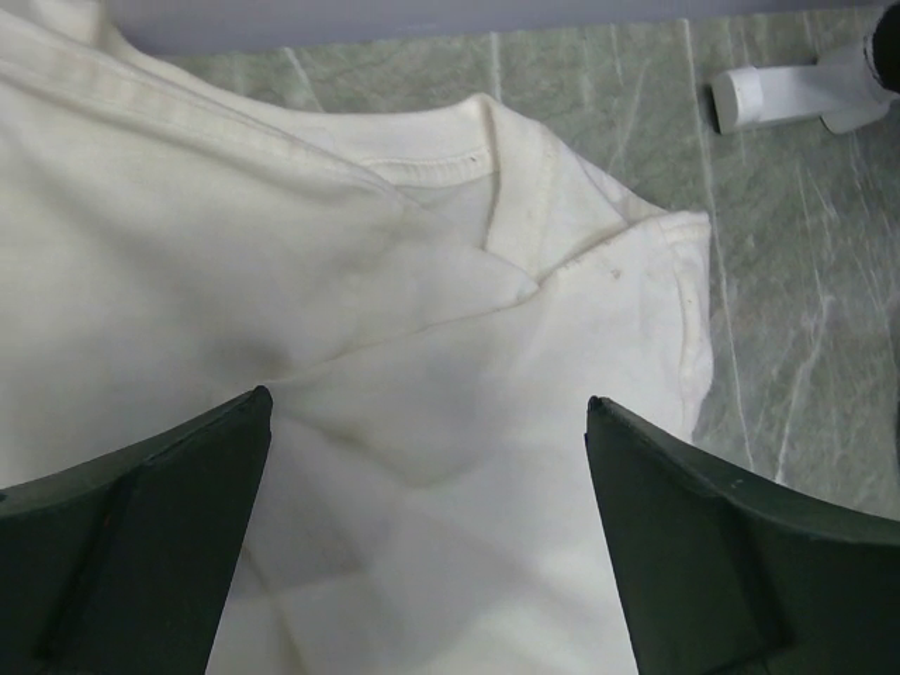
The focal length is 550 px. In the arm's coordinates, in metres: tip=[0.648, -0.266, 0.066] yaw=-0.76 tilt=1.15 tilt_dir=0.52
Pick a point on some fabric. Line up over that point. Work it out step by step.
Fabric: pixel (432, 280)
Spot straight below the gripper: (378, 411)
Offset right in the picture: about 0.017 m
Offset up in the picture: about 0.046 m
Picture right, in the arm's axes = (cos(yaw), sin(yaw)) = (cos(-0.76), sin(-0.76)) = (0.725, -0.689)
Picture up, in the arm's axes = (-sin(yaw), cos(yaw)) = (0.689, 0.725)
Move = offset right * picture right + offset up * picture up = 0.017 * (0.725, -0.689) + 0.046 * (0.689, 0.725) = (0.044, 0.022) m
Target = tip + move = (0.648, -0.266) + (0.044, 0.022) = (0.692, -0.244) m
Distance to move = sqrt(0.044^2 + 0.022^2) = 0.049 m
Already lined up (within 0.02 m)? 0.049 >= 0.02, so no
